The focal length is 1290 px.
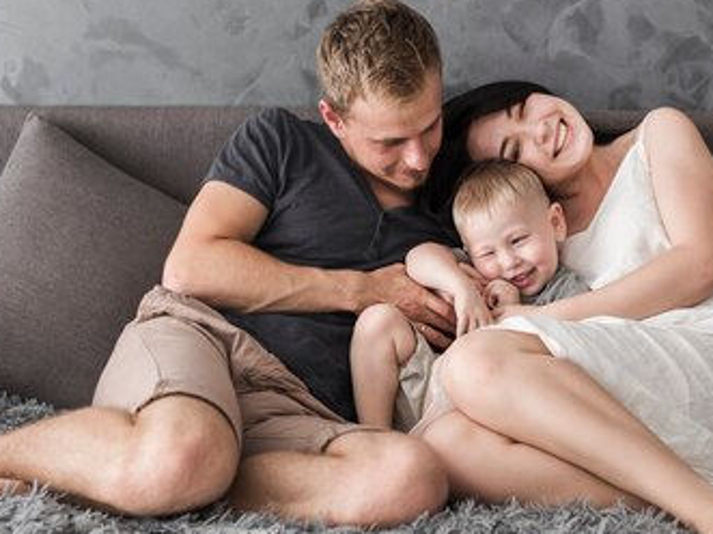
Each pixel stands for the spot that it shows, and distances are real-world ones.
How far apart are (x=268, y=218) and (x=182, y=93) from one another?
568 mm

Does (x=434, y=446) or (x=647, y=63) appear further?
(x=647, y=63)

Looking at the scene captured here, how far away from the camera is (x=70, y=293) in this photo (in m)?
2.23

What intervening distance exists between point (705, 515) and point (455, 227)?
0.71 meters

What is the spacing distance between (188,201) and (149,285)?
24 centimetres

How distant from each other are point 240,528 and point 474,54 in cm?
127

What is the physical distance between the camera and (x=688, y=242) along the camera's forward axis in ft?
6.59

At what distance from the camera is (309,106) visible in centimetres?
253

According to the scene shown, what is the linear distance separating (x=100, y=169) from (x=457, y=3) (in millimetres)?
769

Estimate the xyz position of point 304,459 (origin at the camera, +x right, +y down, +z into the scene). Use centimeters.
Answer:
(-7, 26, 175)

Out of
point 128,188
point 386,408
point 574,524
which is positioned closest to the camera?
point 574,524

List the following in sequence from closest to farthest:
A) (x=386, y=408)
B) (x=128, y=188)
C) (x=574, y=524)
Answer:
(x=574, y=524) → (x=386, y=408) → (x=128, y=188)

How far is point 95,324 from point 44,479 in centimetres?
54

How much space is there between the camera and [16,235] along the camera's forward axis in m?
2.28

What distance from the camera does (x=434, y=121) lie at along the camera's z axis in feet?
6.70

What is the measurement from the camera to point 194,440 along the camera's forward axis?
1.65 meters

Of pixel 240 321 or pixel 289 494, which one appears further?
pixel 240 321

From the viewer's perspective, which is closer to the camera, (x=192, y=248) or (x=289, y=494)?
(x=289, y=494)

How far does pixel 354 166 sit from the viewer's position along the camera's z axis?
2.16 meters

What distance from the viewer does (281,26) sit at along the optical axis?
2576mm

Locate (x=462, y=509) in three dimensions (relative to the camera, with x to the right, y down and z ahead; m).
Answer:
(0.14, 0.32, 1.70)

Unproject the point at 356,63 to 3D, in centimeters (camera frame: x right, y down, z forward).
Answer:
(0, -32, 200)

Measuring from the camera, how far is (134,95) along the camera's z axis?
2.63 meters
